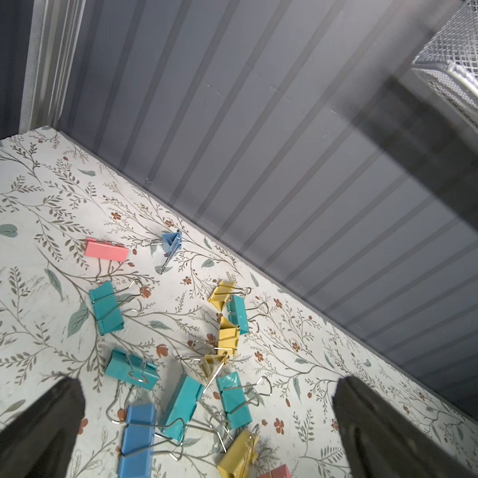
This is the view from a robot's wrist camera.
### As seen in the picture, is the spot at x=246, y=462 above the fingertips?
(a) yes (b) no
b

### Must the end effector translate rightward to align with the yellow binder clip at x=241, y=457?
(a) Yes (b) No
a

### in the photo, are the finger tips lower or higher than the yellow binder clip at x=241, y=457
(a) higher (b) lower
a

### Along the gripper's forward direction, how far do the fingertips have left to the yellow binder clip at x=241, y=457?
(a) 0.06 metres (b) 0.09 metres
b

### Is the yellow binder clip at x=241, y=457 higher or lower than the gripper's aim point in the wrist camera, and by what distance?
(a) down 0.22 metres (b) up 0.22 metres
a

